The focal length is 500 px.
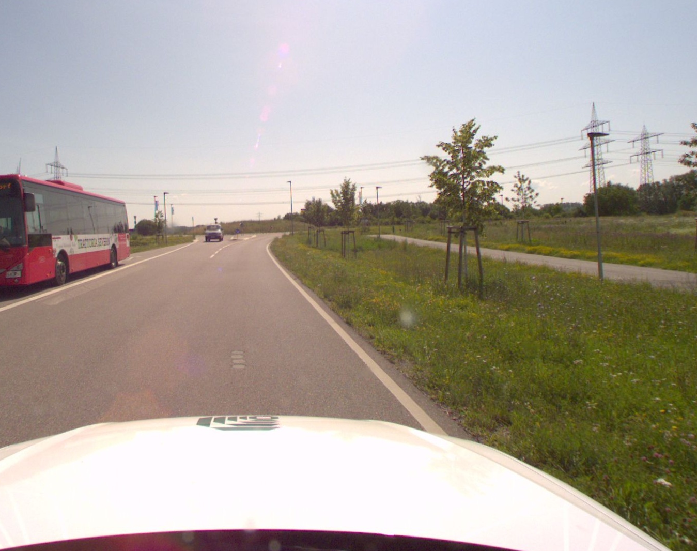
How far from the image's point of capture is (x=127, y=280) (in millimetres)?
13846

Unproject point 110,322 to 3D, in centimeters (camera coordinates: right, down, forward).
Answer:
(-383, 78, 755)

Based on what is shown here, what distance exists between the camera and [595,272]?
20.1 meters

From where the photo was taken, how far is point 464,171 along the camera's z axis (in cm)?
1343

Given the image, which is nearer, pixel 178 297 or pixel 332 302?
pixel 332 302

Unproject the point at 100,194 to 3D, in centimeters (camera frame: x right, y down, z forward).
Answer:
(-949, -301, 1750)

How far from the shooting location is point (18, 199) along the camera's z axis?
10.6m

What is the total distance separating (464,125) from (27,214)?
439 inches

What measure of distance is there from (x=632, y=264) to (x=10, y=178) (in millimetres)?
24449

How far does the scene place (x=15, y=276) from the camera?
10479 millimetres

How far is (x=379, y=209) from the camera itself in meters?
49.9

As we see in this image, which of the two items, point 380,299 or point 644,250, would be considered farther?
point 644,250

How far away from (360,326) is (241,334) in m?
1.84

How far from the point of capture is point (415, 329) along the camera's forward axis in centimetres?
721

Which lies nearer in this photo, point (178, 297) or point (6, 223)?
point (178, 297)

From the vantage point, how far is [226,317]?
829 cm

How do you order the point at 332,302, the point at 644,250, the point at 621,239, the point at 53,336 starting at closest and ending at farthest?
the point at 53,336
the point at 332,302
the point at 644,250
the point at 621,239

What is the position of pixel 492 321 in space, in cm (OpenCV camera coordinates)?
(174, 56, 717)

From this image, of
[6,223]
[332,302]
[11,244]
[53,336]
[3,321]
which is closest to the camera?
[53,336]

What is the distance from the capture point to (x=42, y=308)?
895 cm

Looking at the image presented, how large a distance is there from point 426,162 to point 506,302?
5.13m

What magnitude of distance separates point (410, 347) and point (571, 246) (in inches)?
1145

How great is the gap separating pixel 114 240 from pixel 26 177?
8.18m
